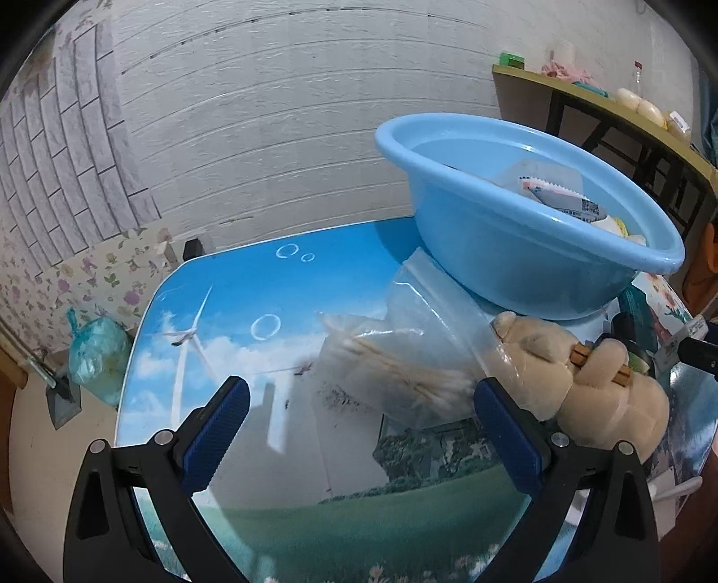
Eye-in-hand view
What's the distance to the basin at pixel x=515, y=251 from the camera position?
around 0.122 meters
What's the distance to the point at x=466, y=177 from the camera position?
around 0.099 meters
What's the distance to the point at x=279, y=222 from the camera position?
around 0.671 meters
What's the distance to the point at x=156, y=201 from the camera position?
around 0.507 meters
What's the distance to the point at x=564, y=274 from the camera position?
around 0.113 meters
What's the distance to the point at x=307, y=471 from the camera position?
around 0.113 meters
